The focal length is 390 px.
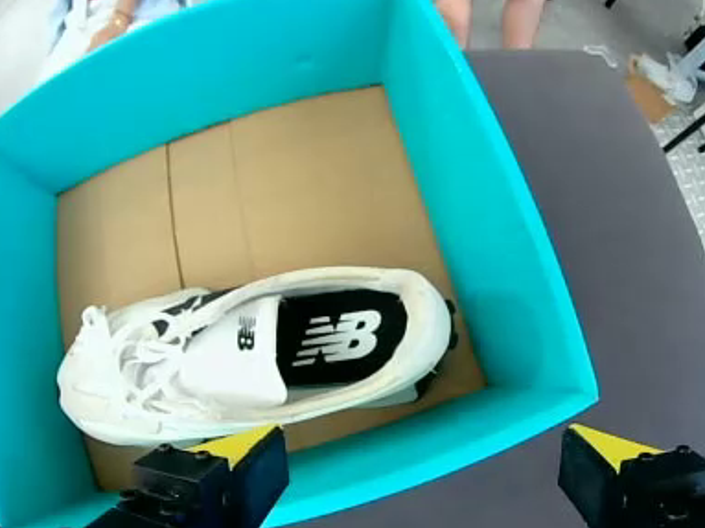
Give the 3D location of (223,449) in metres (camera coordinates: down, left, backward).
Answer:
(0.049, 0.037, -0.092)

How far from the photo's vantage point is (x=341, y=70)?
31.1 cm

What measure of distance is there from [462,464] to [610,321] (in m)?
0.246

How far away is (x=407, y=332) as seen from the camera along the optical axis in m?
0.176

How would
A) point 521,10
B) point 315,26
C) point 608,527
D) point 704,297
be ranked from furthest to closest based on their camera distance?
point 521,10 → point 704,297 → point 315,26 → point 608,527

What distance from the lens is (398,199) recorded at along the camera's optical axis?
1.023ft

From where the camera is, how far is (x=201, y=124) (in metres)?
0.321

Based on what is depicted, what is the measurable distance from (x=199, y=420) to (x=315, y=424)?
0.368 ft

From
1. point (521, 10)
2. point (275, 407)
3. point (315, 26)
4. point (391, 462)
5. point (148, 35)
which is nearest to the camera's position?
point (391, 462)

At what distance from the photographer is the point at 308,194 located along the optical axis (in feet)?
1.026

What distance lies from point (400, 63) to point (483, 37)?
1447 mm

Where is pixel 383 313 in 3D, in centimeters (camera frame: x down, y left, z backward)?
(3.1, -1.9, -24.2)

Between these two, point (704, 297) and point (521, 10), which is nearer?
point (704, 297)

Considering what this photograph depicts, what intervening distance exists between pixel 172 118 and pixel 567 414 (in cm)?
35.7

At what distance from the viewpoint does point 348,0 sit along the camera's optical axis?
0.235 meters

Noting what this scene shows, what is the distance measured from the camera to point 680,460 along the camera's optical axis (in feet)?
0.179

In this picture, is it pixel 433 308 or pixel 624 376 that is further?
pixel 624 376

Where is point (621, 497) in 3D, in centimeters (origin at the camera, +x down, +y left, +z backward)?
(5.1, -5.6, -5.8)

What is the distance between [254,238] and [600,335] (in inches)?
12.15

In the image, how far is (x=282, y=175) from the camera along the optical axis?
31.7 centimetres

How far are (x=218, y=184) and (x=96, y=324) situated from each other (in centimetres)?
16.1

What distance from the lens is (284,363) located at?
240 mm

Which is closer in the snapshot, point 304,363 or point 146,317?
point 146,317
